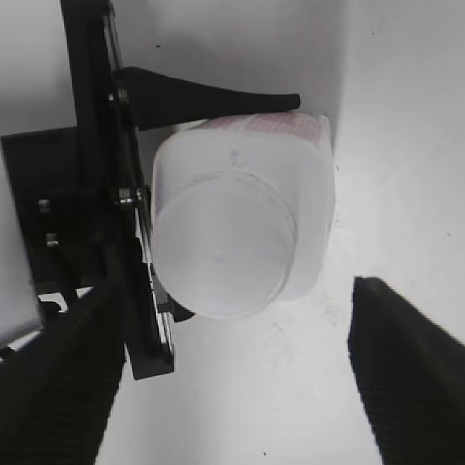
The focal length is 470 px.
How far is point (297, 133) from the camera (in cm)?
14.8
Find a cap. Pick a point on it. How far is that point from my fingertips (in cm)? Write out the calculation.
Where the fingertips would meet: pixel (237, 314), depth ~ 12.1 cm
Cap: pixel (226, 242), depth ~ 12.2 cm
Forward = object depth - fingertip depth = 12.2 - 12.1 = 0.1 cm
Right of the fingertips ~ -0.3 cm
Down from the fingertips ~ -1.8 cm
Total distance = sqrt(forward**2 + right**2 + down**2) = sqrt(0.1**2 + (-0.3)**2 + (-1.8)**2) = 1.8 cm
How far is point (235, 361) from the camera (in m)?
0.283
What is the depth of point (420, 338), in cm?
8.8
